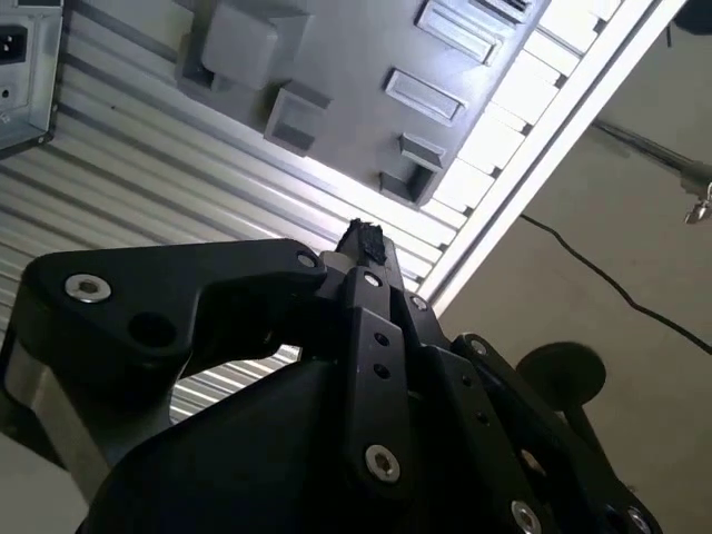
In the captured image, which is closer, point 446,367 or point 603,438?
point 446,367

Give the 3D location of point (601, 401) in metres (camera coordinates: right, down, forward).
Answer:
(0.912, 0.499, 1.613)

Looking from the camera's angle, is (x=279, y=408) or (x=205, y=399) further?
(x=205, y=399)

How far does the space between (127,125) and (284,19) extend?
7.55 inches

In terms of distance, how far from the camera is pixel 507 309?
1.417 m

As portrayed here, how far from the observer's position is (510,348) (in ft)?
4.936

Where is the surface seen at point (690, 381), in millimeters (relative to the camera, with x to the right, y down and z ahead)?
(1186, 406, 1540)

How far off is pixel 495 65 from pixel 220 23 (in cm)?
20.3

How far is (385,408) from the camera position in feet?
0.241

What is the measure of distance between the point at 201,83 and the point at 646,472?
7.329ft

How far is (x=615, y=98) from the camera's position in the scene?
3.532ft

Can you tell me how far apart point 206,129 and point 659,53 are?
1137 mm

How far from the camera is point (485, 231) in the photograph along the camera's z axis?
1.270 ft

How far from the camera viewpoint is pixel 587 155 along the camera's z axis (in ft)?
3.755

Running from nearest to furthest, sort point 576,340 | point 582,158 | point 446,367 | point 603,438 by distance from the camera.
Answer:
point 446,367 → point 582,158 → point 576,340 → point 603,438

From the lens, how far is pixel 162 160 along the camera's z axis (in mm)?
369

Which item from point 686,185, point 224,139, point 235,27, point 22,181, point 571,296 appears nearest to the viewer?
point 235,27

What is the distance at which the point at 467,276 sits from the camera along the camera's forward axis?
0.411m

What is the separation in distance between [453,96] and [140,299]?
0.302 metres

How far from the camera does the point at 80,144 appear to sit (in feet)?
1.198

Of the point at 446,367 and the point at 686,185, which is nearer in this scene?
the point at 446,367

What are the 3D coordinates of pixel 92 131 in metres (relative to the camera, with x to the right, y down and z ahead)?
(-0.216, -0.111, 0.359)

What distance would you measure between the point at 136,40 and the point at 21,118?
10.9 cm
